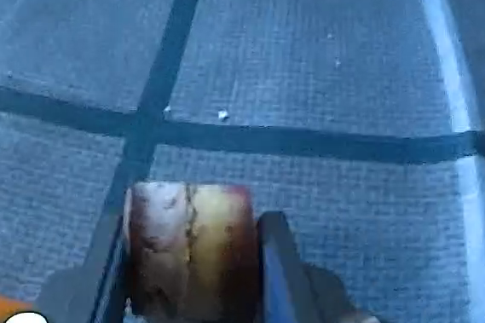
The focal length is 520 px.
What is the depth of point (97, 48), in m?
0.195
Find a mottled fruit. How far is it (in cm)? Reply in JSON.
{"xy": [193, 250], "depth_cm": 10.6}
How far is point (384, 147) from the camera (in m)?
0.152
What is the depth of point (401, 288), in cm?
12.1
